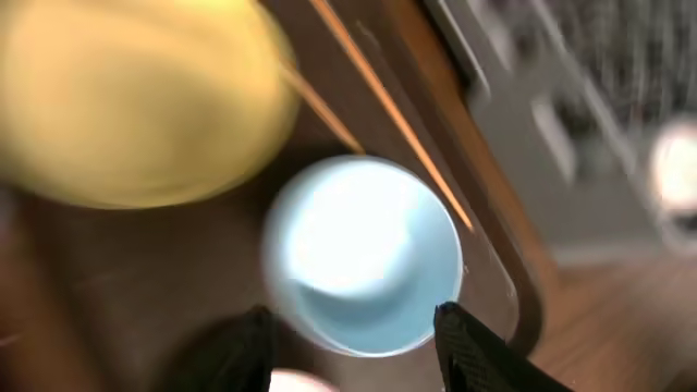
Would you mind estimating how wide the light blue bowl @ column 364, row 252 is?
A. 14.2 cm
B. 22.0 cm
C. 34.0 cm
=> A
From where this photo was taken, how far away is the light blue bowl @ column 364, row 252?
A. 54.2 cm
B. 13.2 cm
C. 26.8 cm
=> C
